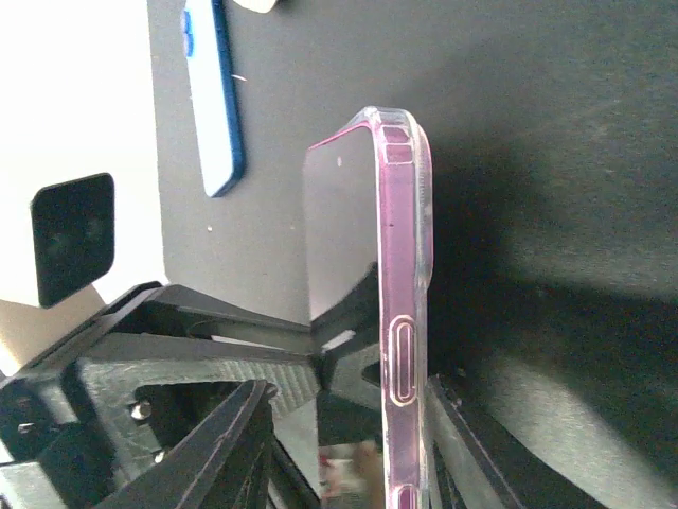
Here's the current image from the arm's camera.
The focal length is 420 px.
| depth of the blue case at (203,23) (centimeters) | 27.4 |
| pre-approach end effector alignment for the blue case (centimeters; count left and up as positive) | [9.5, 9.1] |
| required end effector move to reach the pink phone (centimeters; count left and up and forward as positive) | [-0.7, 5.3, 1.2] |
